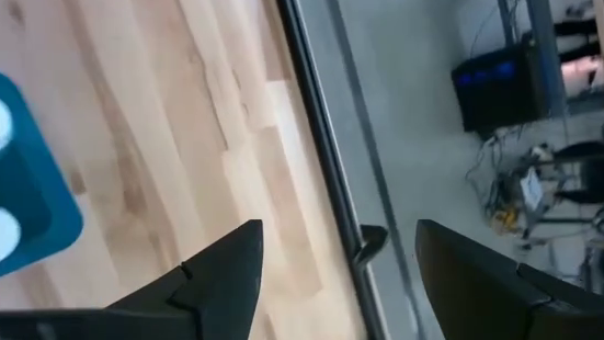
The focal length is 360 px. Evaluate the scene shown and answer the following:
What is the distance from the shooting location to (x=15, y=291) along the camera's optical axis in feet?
0.917

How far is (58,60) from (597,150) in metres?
2.984

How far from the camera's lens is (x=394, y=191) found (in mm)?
1961

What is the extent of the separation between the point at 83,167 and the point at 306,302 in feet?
0.971

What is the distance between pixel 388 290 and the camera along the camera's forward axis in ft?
6.017

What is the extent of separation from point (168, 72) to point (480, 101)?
2.365 meters

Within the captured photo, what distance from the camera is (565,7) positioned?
2.951 metres

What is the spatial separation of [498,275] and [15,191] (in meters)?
0.339

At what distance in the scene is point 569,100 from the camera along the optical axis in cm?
240.8

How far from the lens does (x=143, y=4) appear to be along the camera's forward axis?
1.188ft

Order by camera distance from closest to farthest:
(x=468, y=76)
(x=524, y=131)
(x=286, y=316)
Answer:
(x=286, y=316), (x=468, y=76), (x=524, y=131)

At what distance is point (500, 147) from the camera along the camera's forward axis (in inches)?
104.46

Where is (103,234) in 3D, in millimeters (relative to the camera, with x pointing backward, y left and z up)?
(-321, 177, -57)

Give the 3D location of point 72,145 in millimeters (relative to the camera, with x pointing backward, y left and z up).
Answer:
(-313, 198, 21)

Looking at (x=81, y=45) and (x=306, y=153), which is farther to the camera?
(x=306, y=153)

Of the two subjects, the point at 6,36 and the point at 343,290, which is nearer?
the point at 6,36

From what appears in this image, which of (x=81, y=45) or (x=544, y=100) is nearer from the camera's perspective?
(x=81, y=45)

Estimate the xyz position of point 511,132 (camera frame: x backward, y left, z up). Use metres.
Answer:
(-2.671, -1.618, 0.292)

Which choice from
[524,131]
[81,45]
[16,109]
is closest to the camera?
[16,109]

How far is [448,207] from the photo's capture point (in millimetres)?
2298

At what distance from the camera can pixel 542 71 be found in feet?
6.928

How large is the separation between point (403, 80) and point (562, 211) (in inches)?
72.24

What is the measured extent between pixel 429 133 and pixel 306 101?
1926 mm
